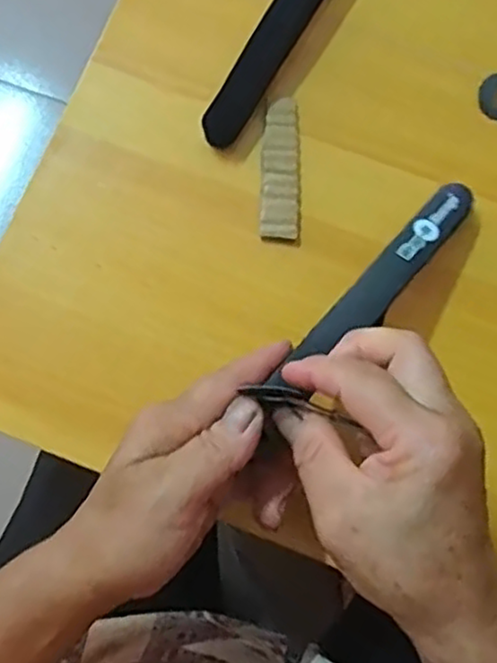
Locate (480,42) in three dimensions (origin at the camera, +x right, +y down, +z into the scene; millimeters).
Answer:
(142, -178, 425)

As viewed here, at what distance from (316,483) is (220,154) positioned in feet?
0.678

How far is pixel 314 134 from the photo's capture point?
40.6 cm

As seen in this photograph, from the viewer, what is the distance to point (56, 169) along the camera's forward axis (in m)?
0.396

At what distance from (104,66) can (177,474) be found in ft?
0.856

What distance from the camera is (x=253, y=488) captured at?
0.346 metres

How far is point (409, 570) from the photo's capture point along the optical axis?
0.849ft

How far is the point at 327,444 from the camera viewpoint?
0.938ft

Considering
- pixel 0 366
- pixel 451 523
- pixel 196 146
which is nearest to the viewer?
pixel 451 523

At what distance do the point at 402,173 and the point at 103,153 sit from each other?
0.174 m

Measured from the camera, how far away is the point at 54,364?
367mm

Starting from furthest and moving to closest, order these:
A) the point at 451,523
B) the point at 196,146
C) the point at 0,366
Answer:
1. the point at 196,146
2. the point at 0,366
3. the point at 451,523

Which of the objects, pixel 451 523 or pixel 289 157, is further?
pixel 289 157

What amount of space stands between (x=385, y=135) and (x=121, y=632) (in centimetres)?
32.4

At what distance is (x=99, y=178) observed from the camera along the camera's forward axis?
1.295 feet

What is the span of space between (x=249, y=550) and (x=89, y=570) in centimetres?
47.1

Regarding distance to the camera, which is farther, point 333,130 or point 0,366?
point 333,130

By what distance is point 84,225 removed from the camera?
0.388m

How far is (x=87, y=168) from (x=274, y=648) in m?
0.283

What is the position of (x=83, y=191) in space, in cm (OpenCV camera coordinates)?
(-9.5, -8.1, 39.2)

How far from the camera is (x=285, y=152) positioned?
0.397 metres

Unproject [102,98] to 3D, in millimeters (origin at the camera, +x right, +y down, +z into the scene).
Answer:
(-88, -140, 407)

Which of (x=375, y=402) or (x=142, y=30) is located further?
(x=142, y=30)
